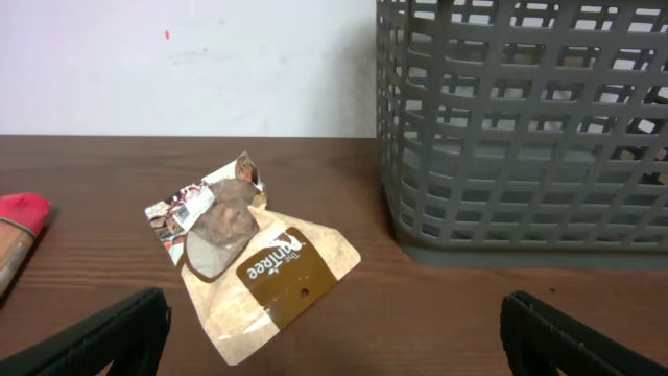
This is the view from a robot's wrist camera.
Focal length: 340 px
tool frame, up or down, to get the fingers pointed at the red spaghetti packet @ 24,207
Move the gripper down.
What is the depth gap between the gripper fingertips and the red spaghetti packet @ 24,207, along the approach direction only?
Roughly 23.5 centimetres.
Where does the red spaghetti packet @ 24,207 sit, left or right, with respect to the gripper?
Left, I think.
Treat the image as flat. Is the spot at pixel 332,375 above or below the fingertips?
In the image, the spot at pixel 332,375 is below the fingertips.
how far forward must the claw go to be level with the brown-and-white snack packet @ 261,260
Estimated 16.9 centimetres.
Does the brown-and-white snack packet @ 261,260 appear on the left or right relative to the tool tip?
Easy: left.
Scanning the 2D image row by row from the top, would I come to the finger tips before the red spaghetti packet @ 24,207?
No.
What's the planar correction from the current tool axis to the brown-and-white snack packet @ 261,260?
Move 6.6 centimetres left and 11.6 centimetres down.
